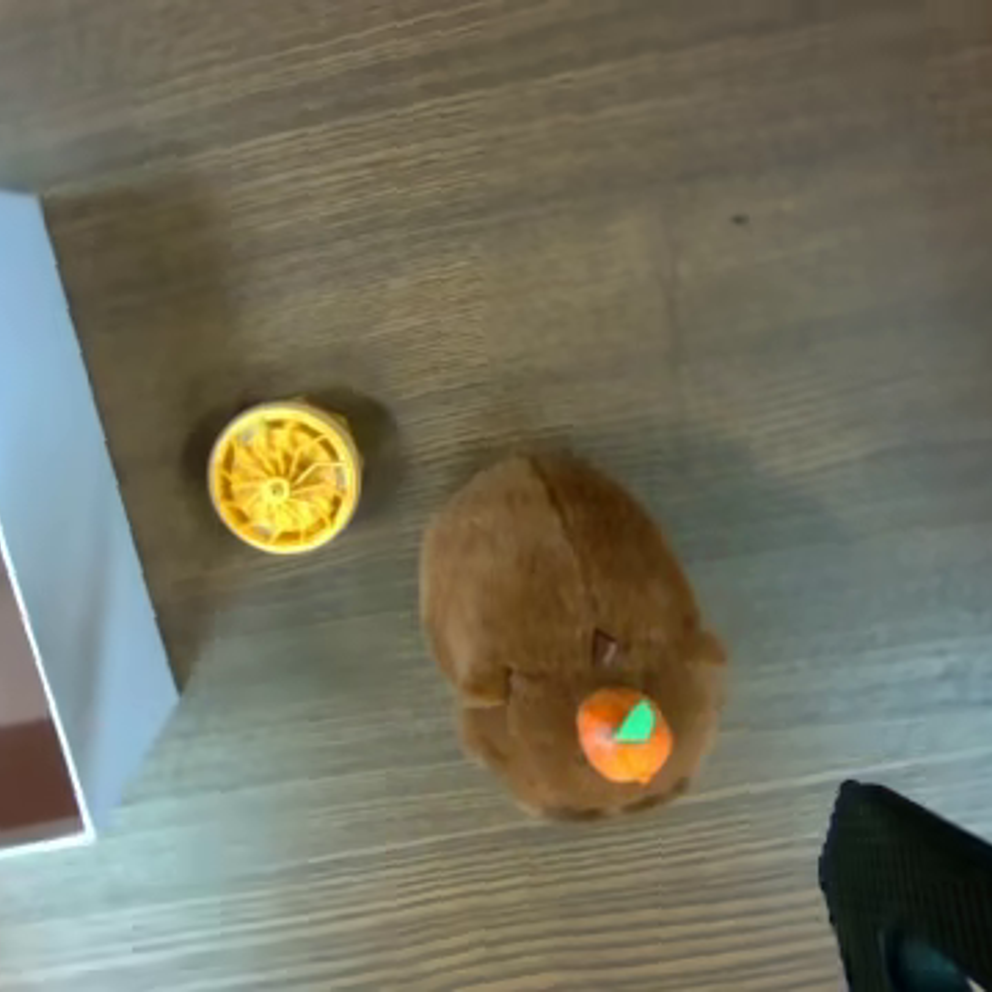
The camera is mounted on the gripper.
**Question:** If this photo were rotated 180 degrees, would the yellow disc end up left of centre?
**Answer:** no

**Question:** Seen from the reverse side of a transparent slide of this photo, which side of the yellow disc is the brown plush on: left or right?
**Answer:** left

